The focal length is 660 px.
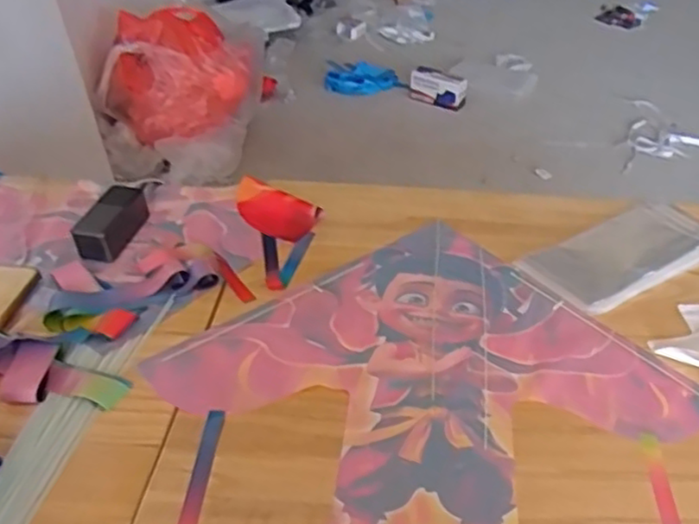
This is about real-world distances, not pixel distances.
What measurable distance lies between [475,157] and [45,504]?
1830mm

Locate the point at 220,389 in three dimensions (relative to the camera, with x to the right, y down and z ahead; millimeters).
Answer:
(-153, 158, 807)

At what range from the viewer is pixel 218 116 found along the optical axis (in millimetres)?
2221

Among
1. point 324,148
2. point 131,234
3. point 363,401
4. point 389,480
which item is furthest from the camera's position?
point 324,148

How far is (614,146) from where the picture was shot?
2269 mm

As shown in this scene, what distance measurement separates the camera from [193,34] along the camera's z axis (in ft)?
7.140

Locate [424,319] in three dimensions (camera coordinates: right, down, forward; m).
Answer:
(0.106, 0.081, 0.895)

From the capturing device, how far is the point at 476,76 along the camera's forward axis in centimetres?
263.3

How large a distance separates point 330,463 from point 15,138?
4.254 feet

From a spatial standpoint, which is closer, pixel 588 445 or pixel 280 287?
pixel 588 445

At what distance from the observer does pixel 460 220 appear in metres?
1.079

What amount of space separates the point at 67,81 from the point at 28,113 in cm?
19.2

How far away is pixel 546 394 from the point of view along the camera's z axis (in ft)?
2.556

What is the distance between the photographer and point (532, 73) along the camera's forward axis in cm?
263.2

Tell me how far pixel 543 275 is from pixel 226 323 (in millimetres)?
457

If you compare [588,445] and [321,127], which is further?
[321,127]

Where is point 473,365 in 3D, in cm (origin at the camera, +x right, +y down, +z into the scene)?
(16.1, 13.3, 82.1)

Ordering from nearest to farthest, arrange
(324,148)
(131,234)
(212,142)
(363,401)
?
(363,401) < (131,234) < (212,142) < (324,148)

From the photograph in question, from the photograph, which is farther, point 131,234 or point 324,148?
point 324,148

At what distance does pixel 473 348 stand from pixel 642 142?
68.35 inches

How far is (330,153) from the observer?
7.523 ft

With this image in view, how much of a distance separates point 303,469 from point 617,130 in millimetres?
2013

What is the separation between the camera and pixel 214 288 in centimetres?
95.3
